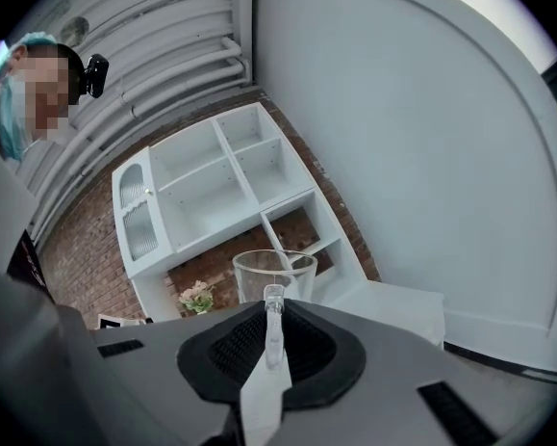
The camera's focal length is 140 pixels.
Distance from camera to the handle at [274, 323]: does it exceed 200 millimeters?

No.

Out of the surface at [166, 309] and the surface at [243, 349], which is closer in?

The surface at [243, 349].

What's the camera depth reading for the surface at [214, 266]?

834 millimeters.

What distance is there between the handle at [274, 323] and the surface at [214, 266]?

864 millimeters.

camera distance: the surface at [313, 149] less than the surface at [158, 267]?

No.

